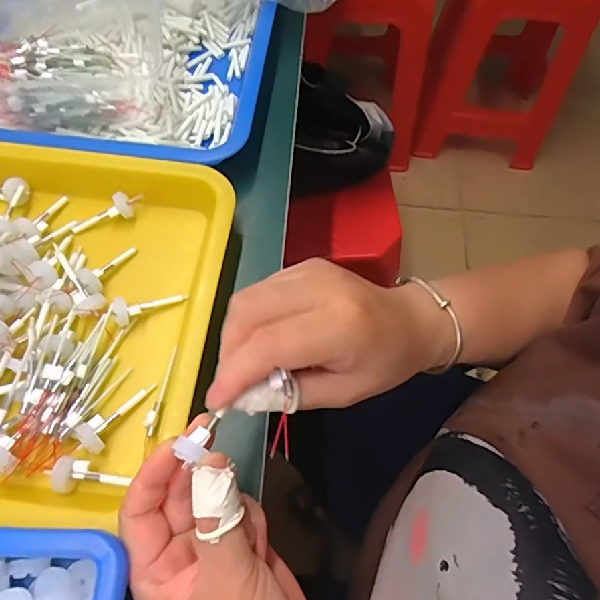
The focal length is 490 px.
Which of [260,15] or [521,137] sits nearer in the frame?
[260,15]

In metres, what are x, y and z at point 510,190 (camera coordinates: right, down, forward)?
(0.575, -0.298, 1.325)

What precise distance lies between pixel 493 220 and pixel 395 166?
30.6 cm

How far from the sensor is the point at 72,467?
0.287m

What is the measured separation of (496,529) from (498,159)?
1.297 m

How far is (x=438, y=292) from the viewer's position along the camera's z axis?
304 millimetres

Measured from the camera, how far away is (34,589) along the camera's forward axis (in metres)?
0.255

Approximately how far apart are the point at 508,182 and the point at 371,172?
818 millimetres

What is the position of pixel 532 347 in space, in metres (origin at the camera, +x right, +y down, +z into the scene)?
(0.155, 0.031, 0.324)

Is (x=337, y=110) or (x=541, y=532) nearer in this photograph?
(x=541, y=532)

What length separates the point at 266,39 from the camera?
1.502 ft

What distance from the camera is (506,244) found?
4.175 ft

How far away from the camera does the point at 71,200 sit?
388 mm

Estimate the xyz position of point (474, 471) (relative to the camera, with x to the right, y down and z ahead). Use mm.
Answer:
(102, 101, 285)

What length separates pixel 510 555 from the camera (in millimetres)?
243

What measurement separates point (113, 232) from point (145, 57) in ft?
0.600

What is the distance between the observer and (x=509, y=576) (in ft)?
0.780

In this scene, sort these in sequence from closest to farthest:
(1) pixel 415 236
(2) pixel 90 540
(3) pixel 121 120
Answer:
(2) pixel 90 540, (3) pixel 121 120, (1) pixel 415 236

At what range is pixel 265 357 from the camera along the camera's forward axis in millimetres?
226

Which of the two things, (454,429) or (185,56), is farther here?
(185,56)

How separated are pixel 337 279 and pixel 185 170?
190 mm

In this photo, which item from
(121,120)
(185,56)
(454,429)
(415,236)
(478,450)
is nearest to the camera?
(478,450)

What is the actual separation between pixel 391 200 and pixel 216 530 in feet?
1.886
